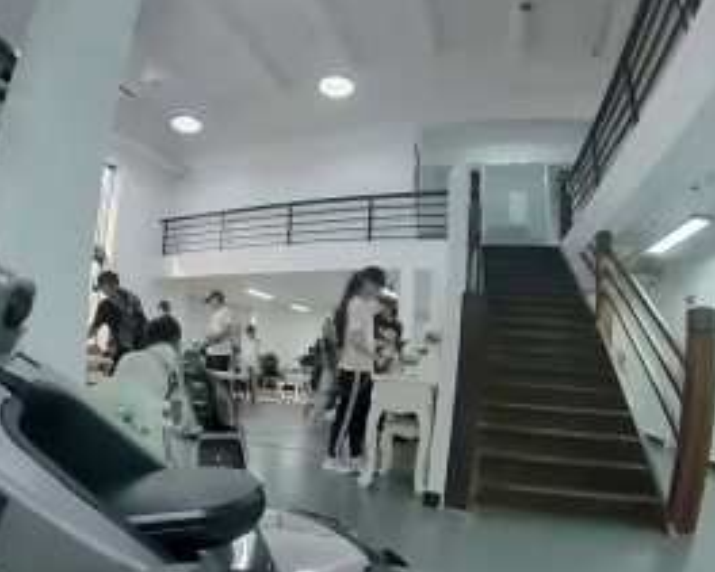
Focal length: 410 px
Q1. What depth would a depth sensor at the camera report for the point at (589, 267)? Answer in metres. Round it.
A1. Looks like 4.6 meters.

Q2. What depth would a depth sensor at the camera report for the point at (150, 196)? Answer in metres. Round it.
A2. Looks like 7.1 meters.

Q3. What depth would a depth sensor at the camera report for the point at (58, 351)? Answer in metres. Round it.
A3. Looks like 0.9 meters.

